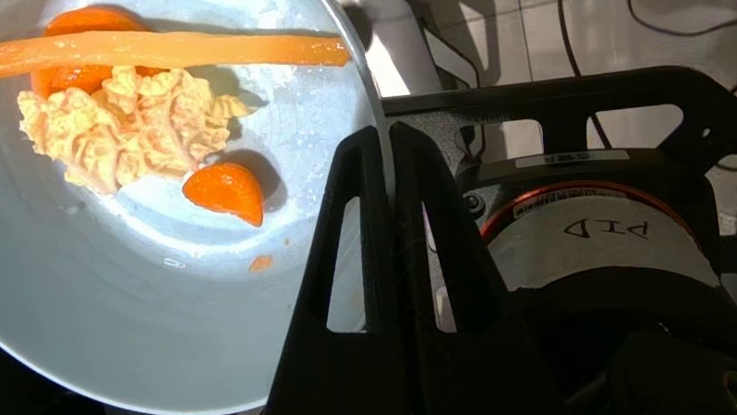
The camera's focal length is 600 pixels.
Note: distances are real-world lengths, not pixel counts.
- point-to-point distance the point at 606,32–the point at 435,7: 30 cm
- 3D dist the point at 498,46 to the point at 417,79: 31 cm
- closer: the point at 606,32 or the point at 417,79: the point at 417,79
- the point at 498,46 depth: 106 cm
